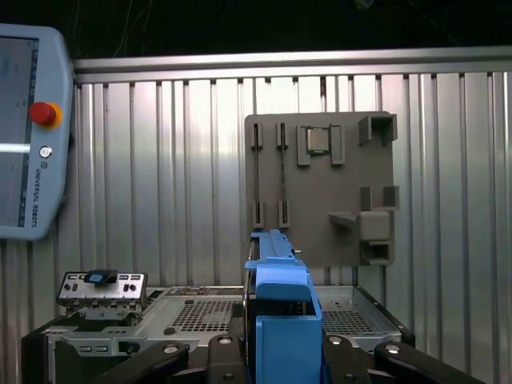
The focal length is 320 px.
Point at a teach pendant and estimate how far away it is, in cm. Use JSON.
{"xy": [32, 129], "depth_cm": 43.0}
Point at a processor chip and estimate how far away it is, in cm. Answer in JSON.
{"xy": [318, 142], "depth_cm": 43.9}
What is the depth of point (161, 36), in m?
1.319
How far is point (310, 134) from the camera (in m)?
0.438
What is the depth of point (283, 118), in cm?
44.6
